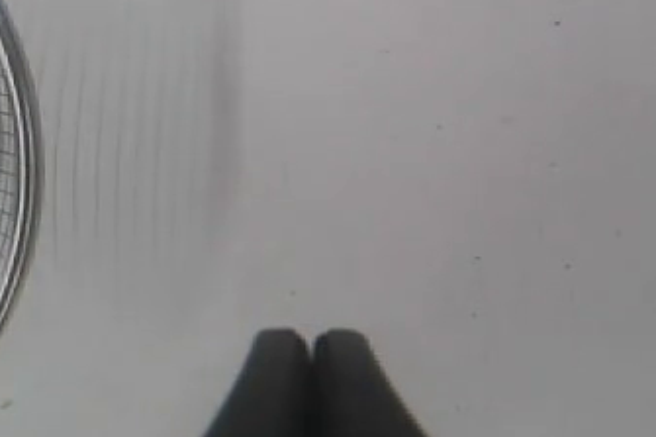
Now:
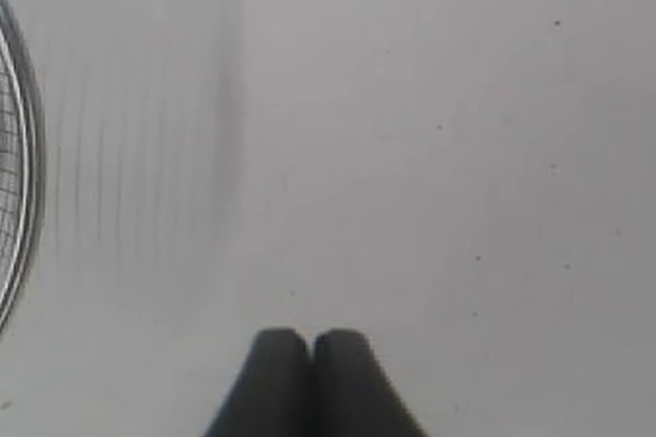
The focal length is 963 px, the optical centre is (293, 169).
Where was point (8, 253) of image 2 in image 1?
[6, 254]
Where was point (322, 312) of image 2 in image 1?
[321, 312]
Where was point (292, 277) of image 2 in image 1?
[290, 276]
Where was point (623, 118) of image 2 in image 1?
[620, 115]
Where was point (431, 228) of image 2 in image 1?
[429, 226]
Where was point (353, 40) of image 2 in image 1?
[349, 39]
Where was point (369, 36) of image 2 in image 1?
[365, 35]
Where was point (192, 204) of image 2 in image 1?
[190, 204]
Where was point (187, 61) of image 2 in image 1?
[183, 61]
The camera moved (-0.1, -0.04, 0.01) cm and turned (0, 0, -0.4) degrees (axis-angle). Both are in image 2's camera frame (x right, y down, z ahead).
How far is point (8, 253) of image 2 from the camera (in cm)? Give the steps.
In image 1: (6, 254)
Lens distortion: small
With the camera's turn undone = (6, 254) rotated by (0, 0, 0.4) degrees = (5, 252)
Shift in x = 5 − 8 = -3 px, too small to triangulate
Depth by eye ≈ 26.0 cm
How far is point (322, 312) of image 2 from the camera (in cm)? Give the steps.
In image 1: (321, 312)
Lens distortion: small
With the camera's turn undone = (321, 312) rotated by (0, 0, 0.4) degrees = (320, 312)
Shift in x = 320 − 322 = -2 px, too small to triangulate
Depth by eye ≈ 31.4 cm
